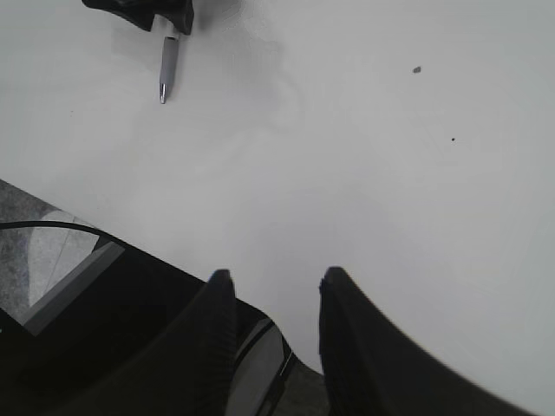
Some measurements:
[request] Which way and how far, horizontally and vertically, to line the fingers up with the pen seen at (166,70) in cm? Digits only. Positive means right and down.
[reply] -8.7, -1.6
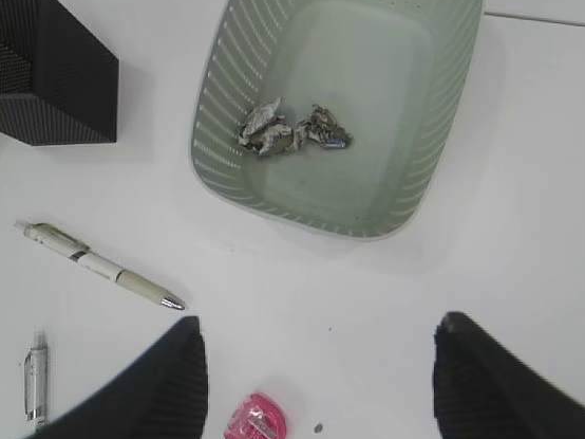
[request] Which way and how far, horizontally and vertically, to line the fingers up with the pink sharpener seen at (257,430) in cm? Digits only. Positive means right and down.
[reply] -3.9, 21.3
